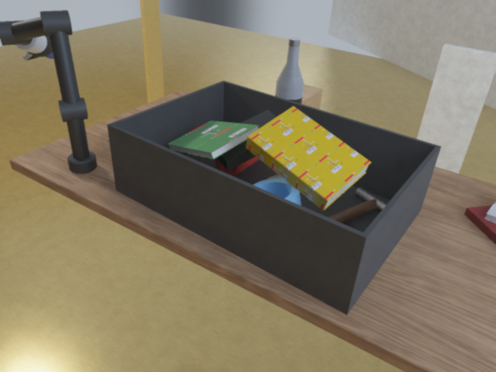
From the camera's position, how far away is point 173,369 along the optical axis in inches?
62.72

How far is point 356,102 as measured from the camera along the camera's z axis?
394.9 cm

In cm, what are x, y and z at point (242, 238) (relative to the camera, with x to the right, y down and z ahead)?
(-1.1, 9.9, 82.8)

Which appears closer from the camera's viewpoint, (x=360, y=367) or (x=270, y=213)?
(x=270, y=213)

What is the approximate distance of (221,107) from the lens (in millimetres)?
1240

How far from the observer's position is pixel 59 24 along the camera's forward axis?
3.074ft

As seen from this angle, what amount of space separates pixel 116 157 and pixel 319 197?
18.31 inches

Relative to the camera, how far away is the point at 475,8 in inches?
157.08

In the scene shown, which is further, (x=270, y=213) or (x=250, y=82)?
(x=250, y=82)

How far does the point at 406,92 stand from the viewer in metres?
4.244

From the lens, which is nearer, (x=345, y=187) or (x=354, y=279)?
(x=354, y=279)

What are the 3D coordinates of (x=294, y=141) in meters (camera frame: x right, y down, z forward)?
(0.094, -0.090, 0.876)

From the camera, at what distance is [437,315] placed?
756 mm

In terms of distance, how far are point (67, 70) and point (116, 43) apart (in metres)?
4.636

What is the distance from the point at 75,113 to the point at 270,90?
324.9 cm

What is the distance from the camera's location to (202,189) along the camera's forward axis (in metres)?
0.838

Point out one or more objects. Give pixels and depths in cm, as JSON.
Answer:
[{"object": "book", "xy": [213, 139], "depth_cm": 97.5}]

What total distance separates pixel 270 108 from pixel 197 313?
1031 mm
